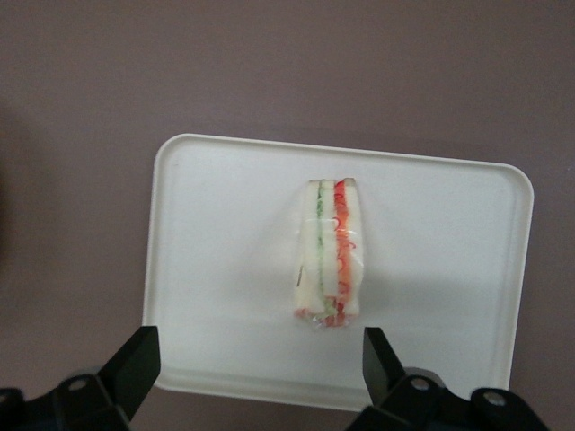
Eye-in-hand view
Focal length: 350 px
Pixel column 318, row 291 is more remote from the camera than pixel column 502, row 405 by 22.3 centimetres.
The estimated distance from pixel column 301, row 366 to pixel column 502, row 405 is 29.6 centimetres.
The picture puts pixel column 301, row 366 at a depth of 36.5 centimetres.
Pixel column 438, row 26 appears at a camera distance of 34.6 centimetres.
Of pixel column 87, row 384 and pixel column 463, row 289, the camera is farther from pixel column 463, row 289.
In camera coordinates, pixel column 78, row 129 has a depth of 36.4 centimetres.
The distance from pixel column 463, row 289 to pixel column 87, row 384 is 34.8 centimetres.
